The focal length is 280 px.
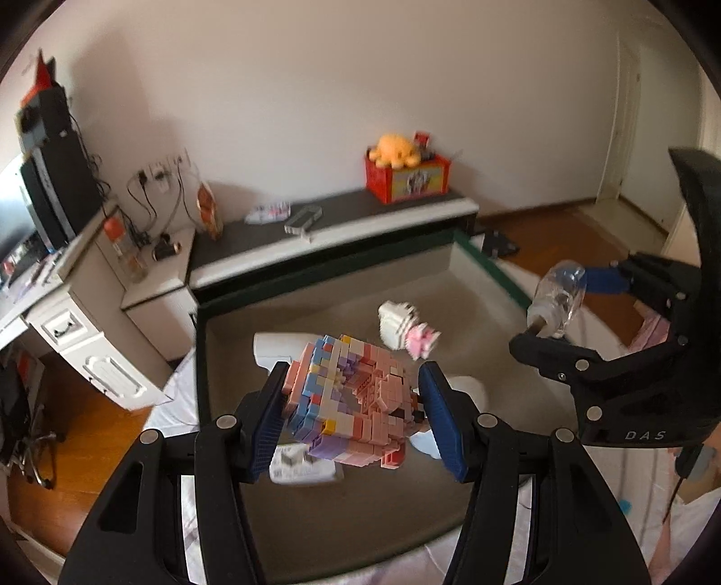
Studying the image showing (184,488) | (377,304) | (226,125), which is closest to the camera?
(184,488)

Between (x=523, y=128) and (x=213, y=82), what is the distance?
5.497 feet

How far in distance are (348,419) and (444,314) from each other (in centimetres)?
21.0

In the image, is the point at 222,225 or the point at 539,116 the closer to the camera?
the point at 222,225

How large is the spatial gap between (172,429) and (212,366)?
81 mm

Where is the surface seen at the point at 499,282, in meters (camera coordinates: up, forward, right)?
(0.013, 0.238, 0.138)

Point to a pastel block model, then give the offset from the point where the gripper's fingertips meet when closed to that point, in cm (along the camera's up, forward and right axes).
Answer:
(351, 400), offset (-0.3, -3.5, -0.1)

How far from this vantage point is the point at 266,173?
102.3 cm

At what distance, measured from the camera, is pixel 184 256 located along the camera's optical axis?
0.872m

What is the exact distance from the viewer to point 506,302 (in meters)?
0.234

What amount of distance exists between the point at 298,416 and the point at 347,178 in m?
1.229

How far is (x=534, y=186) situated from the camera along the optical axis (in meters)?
1.604

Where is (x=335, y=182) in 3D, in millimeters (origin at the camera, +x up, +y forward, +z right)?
(505, 1164, -85)

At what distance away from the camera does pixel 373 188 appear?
3.795 feet

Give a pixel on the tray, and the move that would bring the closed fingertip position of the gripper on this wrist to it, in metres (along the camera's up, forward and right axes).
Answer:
(489, 272), offset (0.058, 0.118, 0.132)

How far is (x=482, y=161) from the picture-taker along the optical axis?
1332 millimetres

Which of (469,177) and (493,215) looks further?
(493,215)

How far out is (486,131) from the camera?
3.943 feet

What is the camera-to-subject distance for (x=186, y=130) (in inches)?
30.14
